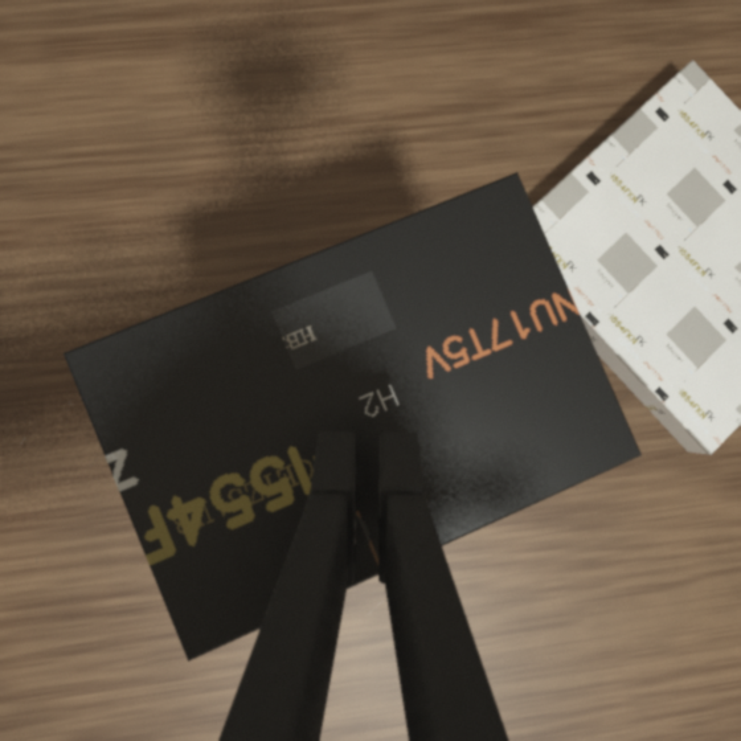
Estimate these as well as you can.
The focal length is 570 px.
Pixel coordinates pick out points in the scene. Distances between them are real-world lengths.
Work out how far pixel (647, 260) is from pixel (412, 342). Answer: 23.8cm
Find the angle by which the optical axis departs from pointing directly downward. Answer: 5 degrees
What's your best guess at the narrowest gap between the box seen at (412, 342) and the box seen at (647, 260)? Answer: 5.9cm
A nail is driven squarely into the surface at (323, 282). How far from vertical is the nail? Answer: 0 degrees
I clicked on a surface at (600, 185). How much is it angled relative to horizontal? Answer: 0 degrees
